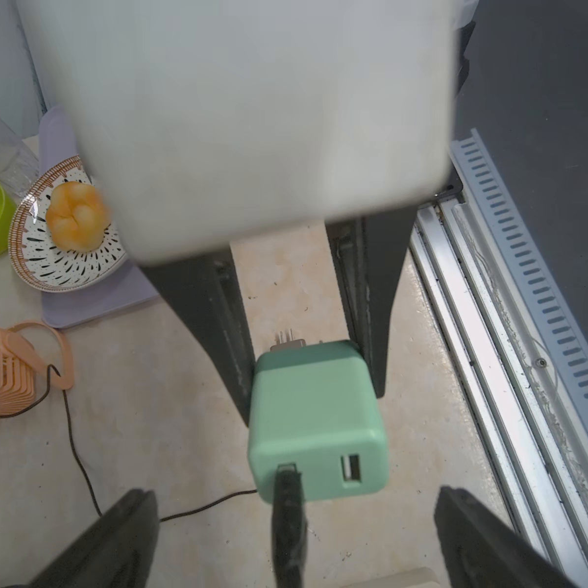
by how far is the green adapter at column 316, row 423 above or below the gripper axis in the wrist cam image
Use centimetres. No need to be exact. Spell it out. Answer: up: two centimetres
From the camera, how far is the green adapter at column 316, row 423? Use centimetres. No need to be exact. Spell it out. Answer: nine centimetres
